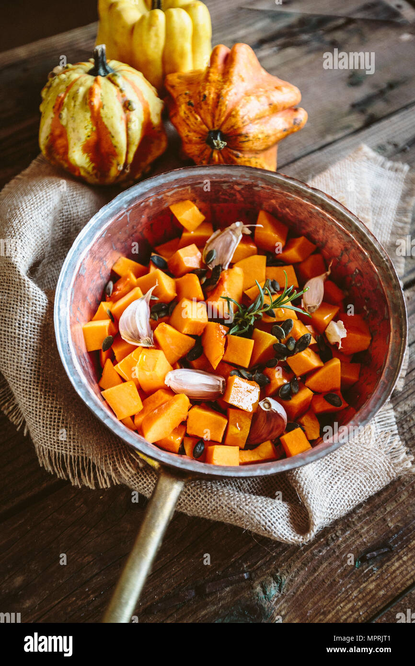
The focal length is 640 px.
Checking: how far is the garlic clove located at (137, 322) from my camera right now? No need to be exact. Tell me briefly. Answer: 445 mm.
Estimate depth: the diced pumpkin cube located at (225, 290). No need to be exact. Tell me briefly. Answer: About 458 mm from the camera.
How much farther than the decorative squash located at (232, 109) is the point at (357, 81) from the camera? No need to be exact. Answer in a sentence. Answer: My estimate is 128 mm.
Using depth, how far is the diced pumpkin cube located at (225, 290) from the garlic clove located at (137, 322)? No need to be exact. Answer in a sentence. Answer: The distance is about 67 mm.
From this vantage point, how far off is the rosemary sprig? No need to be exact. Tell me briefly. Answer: About 449 mm from the camera.
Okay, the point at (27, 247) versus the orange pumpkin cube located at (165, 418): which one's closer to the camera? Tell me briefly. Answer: Looks like the orange pumpkin cube located at (165, 418).
